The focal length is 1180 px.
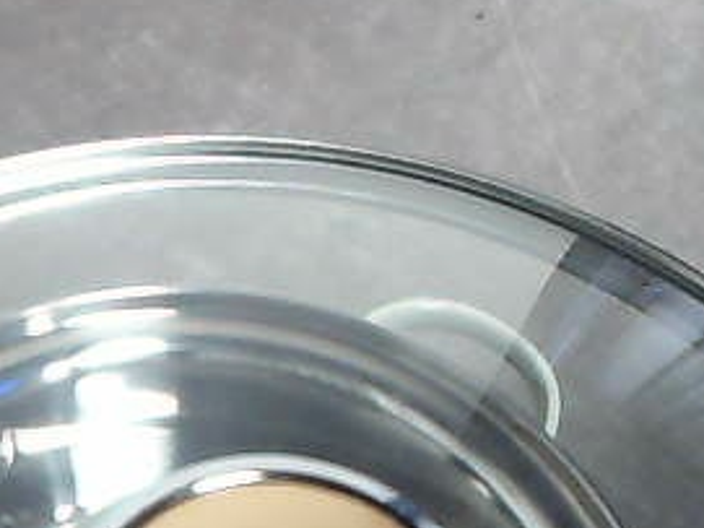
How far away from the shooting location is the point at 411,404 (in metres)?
0.19

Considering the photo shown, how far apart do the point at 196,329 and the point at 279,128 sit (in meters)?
0.44

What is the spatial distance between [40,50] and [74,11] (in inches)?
1.56

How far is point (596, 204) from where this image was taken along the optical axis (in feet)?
1.98

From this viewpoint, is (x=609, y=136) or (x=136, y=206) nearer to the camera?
(x=136, y=206)

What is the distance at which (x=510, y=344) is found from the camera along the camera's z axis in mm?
199

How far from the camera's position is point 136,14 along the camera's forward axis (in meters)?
0.67

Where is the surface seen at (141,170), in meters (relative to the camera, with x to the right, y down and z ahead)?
(-0.036, -0.016, 0.198)

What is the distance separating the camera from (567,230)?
0.667 ft

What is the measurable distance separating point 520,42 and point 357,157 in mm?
505

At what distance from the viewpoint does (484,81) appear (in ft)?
2.17

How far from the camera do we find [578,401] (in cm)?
19.9

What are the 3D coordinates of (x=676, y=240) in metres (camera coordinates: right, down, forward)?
(0.158, -0.011, 0.592)

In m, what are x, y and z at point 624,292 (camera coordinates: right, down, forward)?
(0.045, 0.005, 0.200)

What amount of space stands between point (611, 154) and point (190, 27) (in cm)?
24.0

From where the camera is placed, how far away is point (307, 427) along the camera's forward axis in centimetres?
18.6

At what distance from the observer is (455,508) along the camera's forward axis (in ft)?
0.60

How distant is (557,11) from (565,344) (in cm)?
54.5

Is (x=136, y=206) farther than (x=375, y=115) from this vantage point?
No
